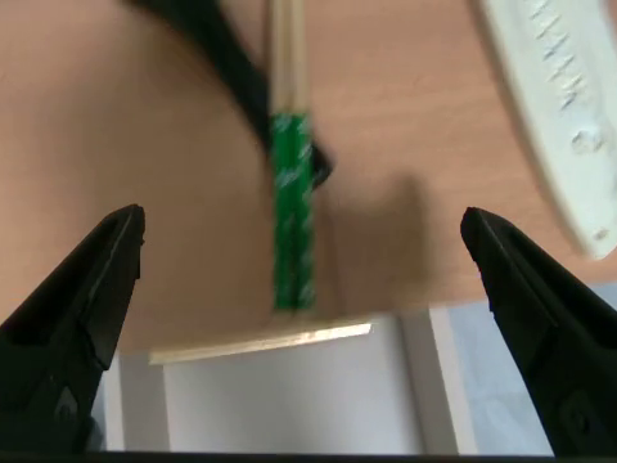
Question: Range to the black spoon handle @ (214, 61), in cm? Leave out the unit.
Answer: 19.2

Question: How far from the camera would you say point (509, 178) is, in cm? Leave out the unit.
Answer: 19.0

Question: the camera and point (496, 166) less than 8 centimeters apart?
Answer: no

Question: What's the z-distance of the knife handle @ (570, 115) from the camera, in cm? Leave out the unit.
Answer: 19.2

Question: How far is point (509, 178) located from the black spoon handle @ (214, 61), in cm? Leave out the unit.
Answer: 14.3

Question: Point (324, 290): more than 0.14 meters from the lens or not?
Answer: yes

